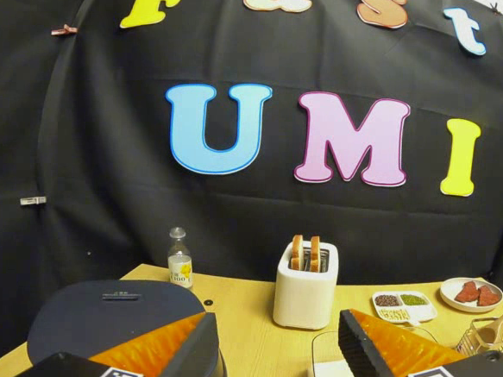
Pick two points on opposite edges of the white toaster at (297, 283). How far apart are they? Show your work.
Actual size ≈ 11.4 cm
Edges: (276, 281), (334, 288)
Size in the image = sqrt((334 - 276)^2 + (288 - 281)^2) = 58 px
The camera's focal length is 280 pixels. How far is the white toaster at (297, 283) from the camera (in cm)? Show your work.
Depth = focal length * actual size / size in the image = 280 * 11.4 / 58 = 55.0 cm
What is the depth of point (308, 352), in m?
0.443
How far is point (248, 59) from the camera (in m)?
0.772
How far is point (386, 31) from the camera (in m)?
0.738
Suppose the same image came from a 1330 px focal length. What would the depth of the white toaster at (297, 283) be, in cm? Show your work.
Depth = focal length * actual size / size in the image = 1330 * 11.4 / 58 = 261.4 cm
